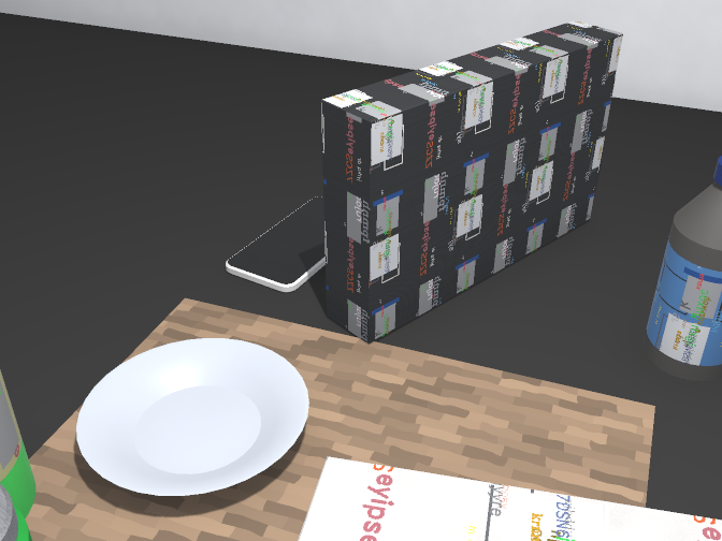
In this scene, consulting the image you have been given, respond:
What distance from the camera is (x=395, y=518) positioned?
400mm

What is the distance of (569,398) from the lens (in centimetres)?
57.7

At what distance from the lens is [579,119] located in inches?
27.65

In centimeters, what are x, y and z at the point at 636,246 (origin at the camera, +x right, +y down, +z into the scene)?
(25.9, -2.3, 75.6)

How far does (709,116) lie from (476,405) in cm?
64.7

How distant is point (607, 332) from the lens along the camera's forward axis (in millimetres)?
646

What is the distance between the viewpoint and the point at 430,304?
2.177 feet

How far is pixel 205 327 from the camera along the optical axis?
25.48 inches

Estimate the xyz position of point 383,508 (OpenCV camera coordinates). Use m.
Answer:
(0.011, 0.119, 0.405)

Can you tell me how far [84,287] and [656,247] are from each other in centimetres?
51.7

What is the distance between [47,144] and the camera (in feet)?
3.081

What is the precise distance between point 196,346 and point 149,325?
0.074m

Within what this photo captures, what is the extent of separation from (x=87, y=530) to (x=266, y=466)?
110 mm

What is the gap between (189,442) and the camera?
537 millimetres

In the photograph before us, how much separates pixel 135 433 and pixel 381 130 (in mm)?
259

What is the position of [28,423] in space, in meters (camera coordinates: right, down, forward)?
(-0.226, 0.104, 0.561)

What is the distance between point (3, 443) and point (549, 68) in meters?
0.469

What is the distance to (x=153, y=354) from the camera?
1.928 feet
